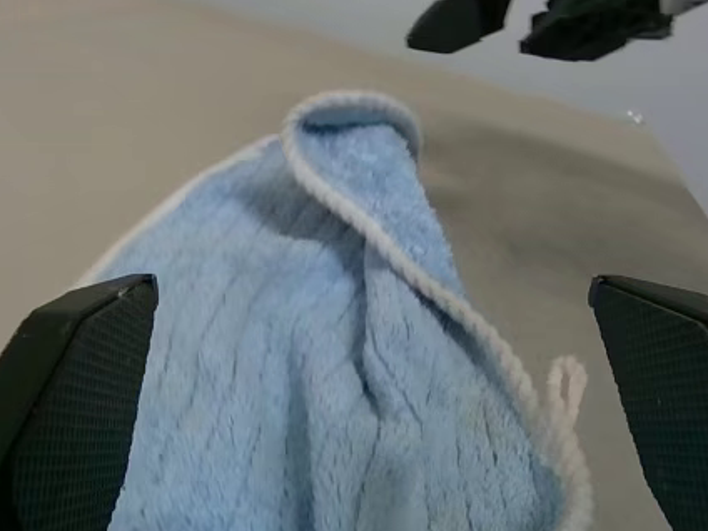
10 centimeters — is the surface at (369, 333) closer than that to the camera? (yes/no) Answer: No.
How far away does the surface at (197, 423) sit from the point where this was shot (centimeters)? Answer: 17.4 centimeters.
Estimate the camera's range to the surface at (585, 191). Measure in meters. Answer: 0.438 meters.
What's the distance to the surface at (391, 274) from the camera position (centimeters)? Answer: 23.2 centimeters.
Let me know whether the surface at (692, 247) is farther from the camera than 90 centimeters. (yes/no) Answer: No.
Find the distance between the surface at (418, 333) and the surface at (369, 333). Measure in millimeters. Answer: 16 millimeters.
